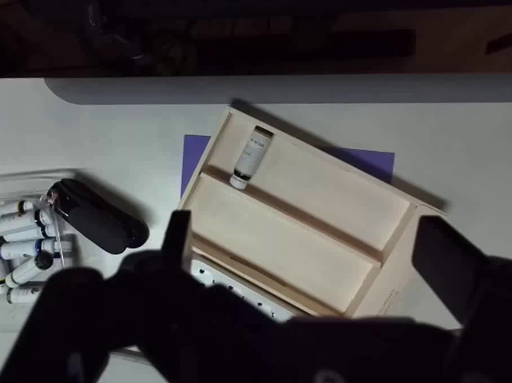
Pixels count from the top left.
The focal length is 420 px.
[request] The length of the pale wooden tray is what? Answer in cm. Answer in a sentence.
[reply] Measured end to end, the pale wooden tray is approximately 28.5 cm.
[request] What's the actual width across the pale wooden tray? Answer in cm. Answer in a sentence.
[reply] In reality, the pale wooden tray is 18.3 cm wide.
